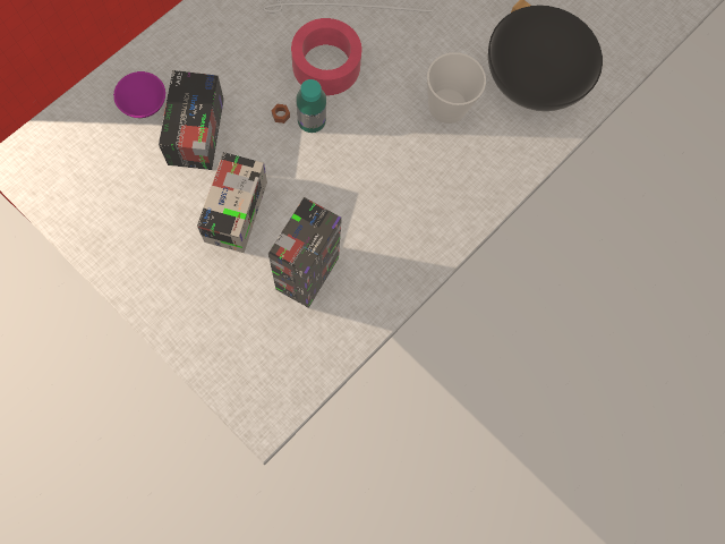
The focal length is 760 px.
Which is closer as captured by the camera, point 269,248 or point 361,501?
point 269,248

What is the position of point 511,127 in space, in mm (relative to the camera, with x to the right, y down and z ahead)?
(239, -232, 1229)

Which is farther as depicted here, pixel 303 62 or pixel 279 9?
pixel 279 9

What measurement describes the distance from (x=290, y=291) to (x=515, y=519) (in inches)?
39.45

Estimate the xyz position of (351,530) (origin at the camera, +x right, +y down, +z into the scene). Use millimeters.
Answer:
(-25, 597, 1764)

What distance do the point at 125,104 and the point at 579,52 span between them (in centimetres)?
73.0

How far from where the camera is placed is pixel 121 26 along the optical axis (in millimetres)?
1390

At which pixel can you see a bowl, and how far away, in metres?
(544, 58), 1.264 metres

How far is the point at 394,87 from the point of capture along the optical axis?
1.239 m

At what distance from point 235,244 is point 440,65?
418mm

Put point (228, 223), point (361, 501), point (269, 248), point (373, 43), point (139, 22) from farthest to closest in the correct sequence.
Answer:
point (361, 501) > point (139, 22) > point (373, 43) > point (269, 248) > point (228, 223)

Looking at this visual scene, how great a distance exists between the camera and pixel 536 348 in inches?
75.18

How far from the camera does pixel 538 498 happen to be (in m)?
1.806

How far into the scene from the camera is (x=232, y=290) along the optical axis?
3.703 ft

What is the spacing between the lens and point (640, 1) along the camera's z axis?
4.301 feet

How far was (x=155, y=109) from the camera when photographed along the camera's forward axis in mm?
1175

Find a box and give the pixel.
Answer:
(232,202)

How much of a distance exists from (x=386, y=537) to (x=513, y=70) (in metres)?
1.088

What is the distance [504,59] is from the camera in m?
1.250
